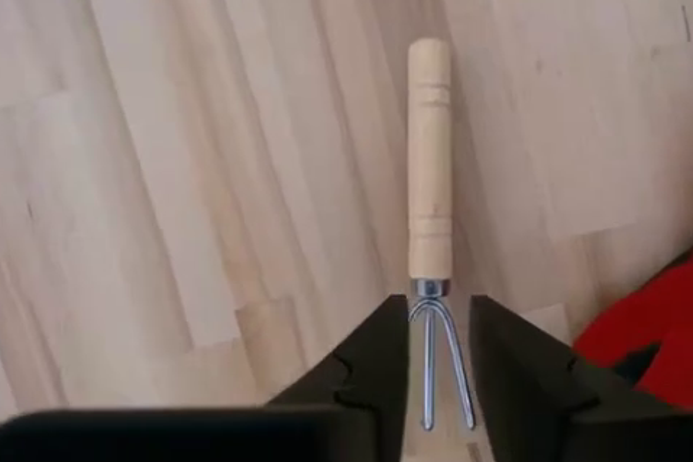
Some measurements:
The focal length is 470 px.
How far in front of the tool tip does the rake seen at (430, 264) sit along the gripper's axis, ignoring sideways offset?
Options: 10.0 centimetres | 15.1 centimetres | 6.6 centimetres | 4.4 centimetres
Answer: 6.6 centimetres
